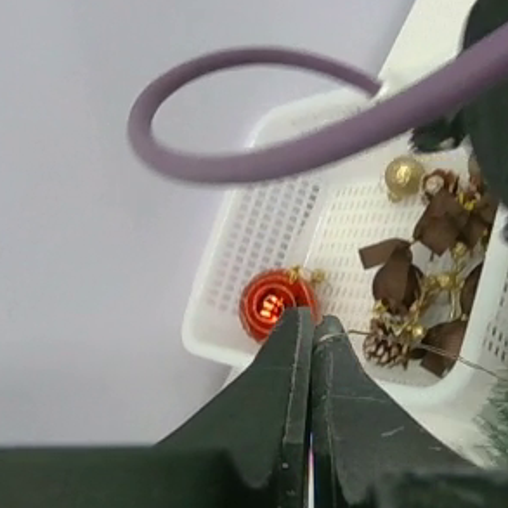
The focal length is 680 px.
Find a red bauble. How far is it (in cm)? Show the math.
Pixel: (274, 292)
Opposite edges: (240, 314), (312, 289)
Size in pixels = sqrt((312 - 240)^2 + (314 - 289)^2) = 76 px
Physical size ≈ 7.3 cm
Depth = focal length * physical size / size in pixels = 680 * 7.3 / 76 = 65.3 cm
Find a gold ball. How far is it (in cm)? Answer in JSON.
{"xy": [406, 170], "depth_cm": 62.2}
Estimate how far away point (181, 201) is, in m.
0.697
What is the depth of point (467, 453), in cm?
49.3
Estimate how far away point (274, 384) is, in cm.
10.1
